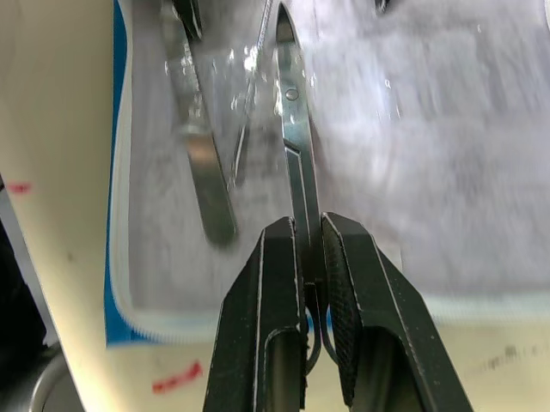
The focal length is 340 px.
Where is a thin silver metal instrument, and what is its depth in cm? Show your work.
Location: (195, 130)
Opposite edges: (178, 126), (208, 118)
Span in pixels = √((208 - 178)² + (126 - 118)²) = 31 px
Actual span ≈ 1.2 cm
Depth = focal length · actual span / span in pixels = 340 · 1.2 / 31 = 13.2 cm
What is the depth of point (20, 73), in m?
0.143
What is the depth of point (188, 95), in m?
0.135
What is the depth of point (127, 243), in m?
0.136
